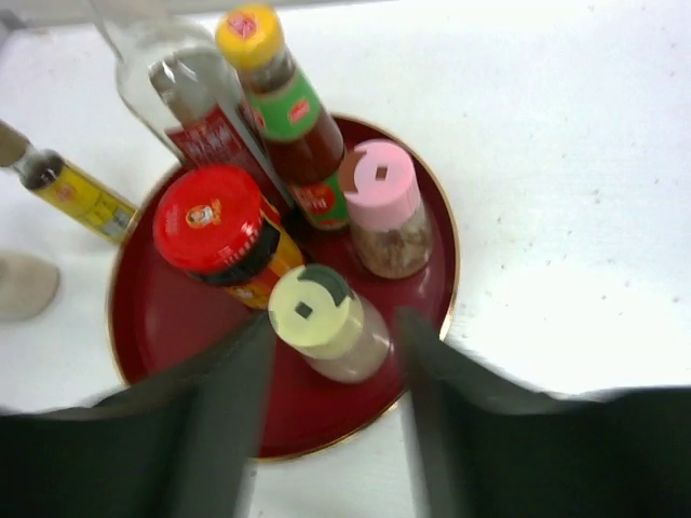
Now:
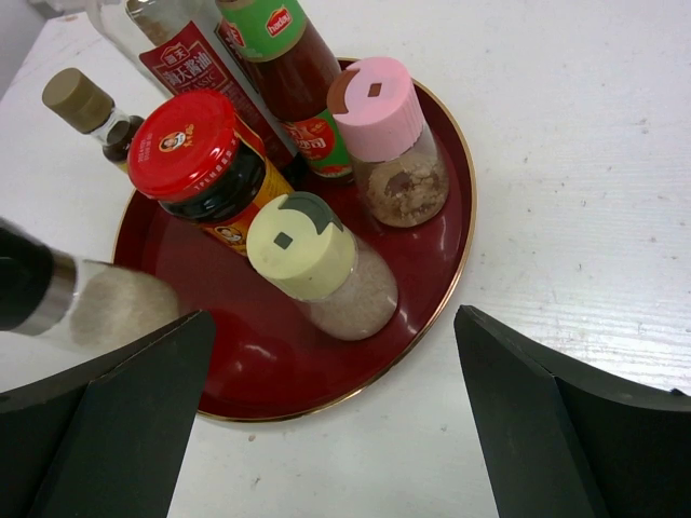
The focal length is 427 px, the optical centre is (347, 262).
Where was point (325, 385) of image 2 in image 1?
[324, 424]
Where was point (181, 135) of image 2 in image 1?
[208, 209]
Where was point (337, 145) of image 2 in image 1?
[337, 205]
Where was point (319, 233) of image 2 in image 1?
[336, 305]
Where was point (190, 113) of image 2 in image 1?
[215, 190]
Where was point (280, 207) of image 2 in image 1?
[299, 278]
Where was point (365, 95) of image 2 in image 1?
[372, 177]
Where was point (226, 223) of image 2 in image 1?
[241, 284]
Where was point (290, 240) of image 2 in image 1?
[310, 310]
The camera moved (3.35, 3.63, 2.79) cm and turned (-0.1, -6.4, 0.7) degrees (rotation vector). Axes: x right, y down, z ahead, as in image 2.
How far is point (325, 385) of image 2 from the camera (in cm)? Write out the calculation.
Same point in image 1: (324, 424)
Lens distortion: small
Corrected for the turn = (324, 424) rotated by (0.1, 6.4, -0.7) degrees = (374, 423)
Shift in x = 374 - 325 = 49 px
Pixels from centre = 374 - 347 = 27 px
Depth = (focal length * move right - pixels from centre * move ahead) / shift = (427 * 3.35 - 27 * 2.79) / 49 = (1430.45 - 75.33) / 49 = 1355.12 / 49 = 27.7 cm
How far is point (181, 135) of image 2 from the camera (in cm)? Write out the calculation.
Same point in image 1: (208, 209)
Lens distortion: small
Corrected for the turn = (208, 209) rotated by (0.1, 6.4, -0.7) degrees = (258, 211)
Shift in x = 258 - 181 = 77 px
Pixels from centre = 258 - 347 = -89 px
Depth = (focal length * move right - pixels from centre * move ahead) / shift = (427 * 3.35 - (-89) * 2.79) / 77 = (1430.45 - (-248.31)) / 77 = 1678.76 / 77 = 21.8 cm
